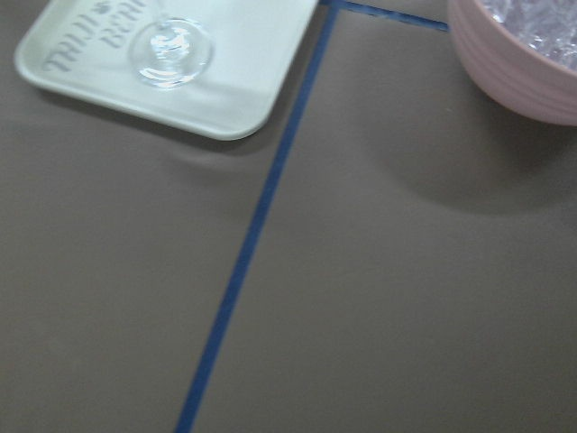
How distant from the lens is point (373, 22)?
38.3 cm

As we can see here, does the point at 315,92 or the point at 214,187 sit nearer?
the point at 214,187

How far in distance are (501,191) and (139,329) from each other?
0.939 ft

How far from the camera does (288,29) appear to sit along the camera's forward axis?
381mm

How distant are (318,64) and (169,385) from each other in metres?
0.282

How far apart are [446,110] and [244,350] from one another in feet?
0.820

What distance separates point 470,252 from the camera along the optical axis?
306 millimetres

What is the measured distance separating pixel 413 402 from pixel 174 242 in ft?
0.655

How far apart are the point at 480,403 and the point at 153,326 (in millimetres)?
224

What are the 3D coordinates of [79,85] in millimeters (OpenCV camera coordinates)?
(-182, -116, 364)

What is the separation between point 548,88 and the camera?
0.875ft

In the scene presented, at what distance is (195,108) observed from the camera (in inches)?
13.89

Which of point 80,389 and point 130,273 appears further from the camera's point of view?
point 130,273

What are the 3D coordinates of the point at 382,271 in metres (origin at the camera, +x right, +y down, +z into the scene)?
(0.068, 0.038, 0.303)

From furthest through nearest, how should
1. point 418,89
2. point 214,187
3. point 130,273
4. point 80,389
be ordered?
point 418,89, point 214,187, point 130,273, point 80,389

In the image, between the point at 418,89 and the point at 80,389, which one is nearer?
the point at 80,389

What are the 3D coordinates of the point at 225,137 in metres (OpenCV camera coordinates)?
(-0.051, -0.066, 0.341)

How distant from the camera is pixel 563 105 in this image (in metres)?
0.274

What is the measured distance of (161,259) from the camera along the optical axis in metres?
0.309

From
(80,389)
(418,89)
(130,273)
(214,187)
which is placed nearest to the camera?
(80,389)

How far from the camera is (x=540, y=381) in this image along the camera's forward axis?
276 millimetres

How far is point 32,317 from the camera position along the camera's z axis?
0.291m

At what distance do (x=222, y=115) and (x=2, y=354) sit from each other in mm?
236
